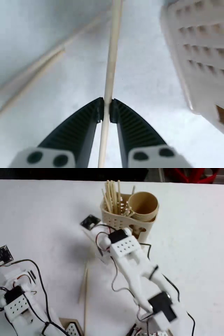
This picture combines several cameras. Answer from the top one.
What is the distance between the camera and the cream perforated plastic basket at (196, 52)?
13.5 cm.
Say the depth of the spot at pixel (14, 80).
18.7 cm.
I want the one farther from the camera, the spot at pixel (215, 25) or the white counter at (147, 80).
The white counter at (147, 80).
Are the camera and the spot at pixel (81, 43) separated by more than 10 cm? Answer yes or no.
Yes.
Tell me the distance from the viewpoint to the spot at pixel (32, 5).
16.7 cm.
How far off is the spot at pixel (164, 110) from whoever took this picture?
20.7 cm.
